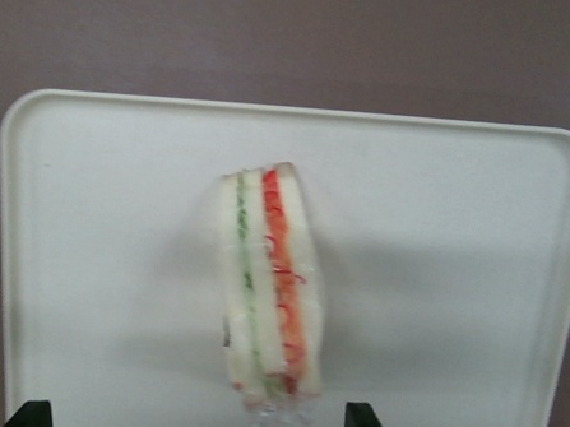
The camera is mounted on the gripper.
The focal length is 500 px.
<question>I want to know how far the tray at pixel (83, 193) is from the camera.
A. 19.8 cm
B. 32.2 cm</question>
<answer>B.</answer>
<question>From where this photo was taken, how far away is the spot at pixel (409, 303)?
A. 10.6 cm
B. 19.1 cm
C. 34.5 cm
D. 5.9 cm</question>
<answer>C.</answer>
<question>Say whether the spot at pixel (176, 316) is located less than 20 cm from the camera that shot this.
A. Yes
B. No</question>
<answer>B.</answer>
<question>What is the true 3D distance from the spot at pixel (143, 133) to the tray at pixel (83, 193)?
A. 5.7 cm
B. 2.8 cm</question>
<answer>A.</answer>
<question>Between the spot at pixel (464, 260) and the spot at pixel (409, 303), what's the distance?
A. 2.3 cm
B. 4.6 cm
C. 1.1 cm
D. 0.6 cm</question>
<answer>B.</answer>
